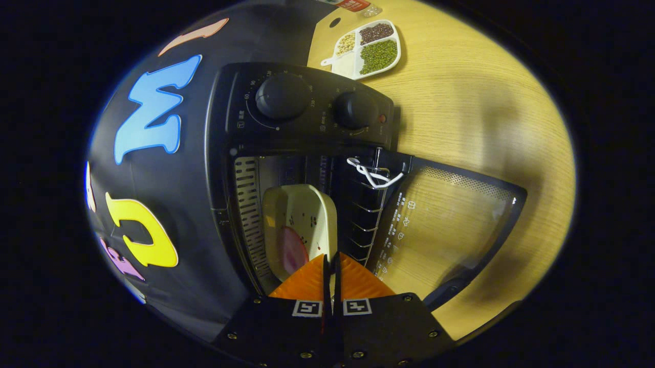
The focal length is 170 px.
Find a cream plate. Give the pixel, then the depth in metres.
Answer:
[302, 225], 0.171 metres

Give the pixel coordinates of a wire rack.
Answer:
(365, 205)

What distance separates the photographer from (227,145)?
87 millimetres

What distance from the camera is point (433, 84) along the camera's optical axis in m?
0.117

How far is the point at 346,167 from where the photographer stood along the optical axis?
17.7 centimetres

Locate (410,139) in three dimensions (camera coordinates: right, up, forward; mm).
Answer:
(95, 63, 164)

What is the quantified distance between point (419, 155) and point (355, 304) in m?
0.168

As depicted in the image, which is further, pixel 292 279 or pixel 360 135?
pixel 360 135

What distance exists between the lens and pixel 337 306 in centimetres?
6.3

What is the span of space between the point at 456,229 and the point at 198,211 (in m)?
0.507

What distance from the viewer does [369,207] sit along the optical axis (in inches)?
6.21

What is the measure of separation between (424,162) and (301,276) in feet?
0.551

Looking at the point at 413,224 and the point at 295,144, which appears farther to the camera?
the point at 413,224

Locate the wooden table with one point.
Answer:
[476,102]

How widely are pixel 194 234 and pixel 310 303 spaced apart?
457mm

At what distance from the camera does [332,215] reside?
0.133 meters

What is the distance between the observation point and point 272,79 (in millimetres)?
79

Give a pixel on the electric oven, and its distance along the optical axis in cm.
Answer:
(302, 117), 10.8 cm

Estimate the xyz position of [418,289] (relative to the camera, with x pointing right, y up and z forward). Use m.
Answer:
(0.120, -0.153, 0.152)

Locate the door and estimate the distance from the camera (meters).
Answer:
[451, 225], 0.128 meters

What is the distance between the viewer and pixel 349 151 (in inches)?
5.69

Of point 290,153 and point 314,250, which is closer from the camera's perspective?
point 290,153
